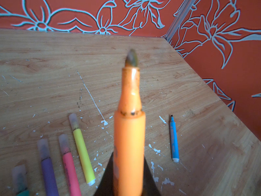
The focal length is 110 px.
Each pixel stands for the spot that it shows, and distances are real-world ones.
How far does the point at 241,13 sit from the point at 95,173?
75.9cm

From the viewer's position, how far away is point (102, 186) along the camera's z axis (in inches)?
2.67

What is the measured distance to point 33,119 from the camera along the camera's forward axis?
0.219 metres

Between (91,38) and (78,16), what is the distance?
8.6 centimetres

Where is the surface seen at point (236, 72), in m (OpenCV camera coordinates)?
(0.492, -0.112, 0.531)

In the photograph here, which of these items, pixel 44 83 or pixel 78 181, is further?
pixel 44 83

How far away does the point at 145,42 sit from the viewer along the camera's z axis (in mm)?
573

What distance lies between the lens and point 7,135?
191mm

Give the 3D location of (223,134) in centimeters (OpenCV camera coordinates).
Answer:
(32.3, 11.8, 40.4)

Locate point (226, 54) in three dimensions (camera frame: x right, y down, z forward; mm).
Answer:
(459, -198, 545)

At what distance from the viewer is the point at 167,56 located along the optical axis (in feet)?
1.868

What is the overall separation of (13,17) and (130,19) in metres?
0.442

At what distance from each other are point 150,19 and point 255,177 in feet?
2.303

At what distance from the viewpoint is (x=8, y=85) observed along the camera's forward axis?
23.3cm

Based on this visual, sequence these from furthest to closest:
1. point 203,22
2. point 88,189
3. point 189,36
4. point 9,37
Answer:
point 189,36 → point 203,22 → point 9,37 → point 88,189

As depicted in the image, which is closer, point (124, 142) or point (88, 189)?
point (124, 142)

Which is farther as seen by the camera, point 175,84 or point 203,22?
point 203,22

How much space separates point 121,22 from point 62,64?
1.159ft

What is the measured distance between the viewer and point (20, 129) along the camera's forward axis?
0.203 metres

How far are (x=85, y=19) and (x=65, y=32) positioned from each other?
0.313ft

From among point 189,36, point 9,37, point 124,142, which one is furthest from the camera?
point 189,36

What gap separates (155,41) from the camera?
62.2 cm

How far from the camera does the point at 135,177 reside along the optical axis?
51 millimetres
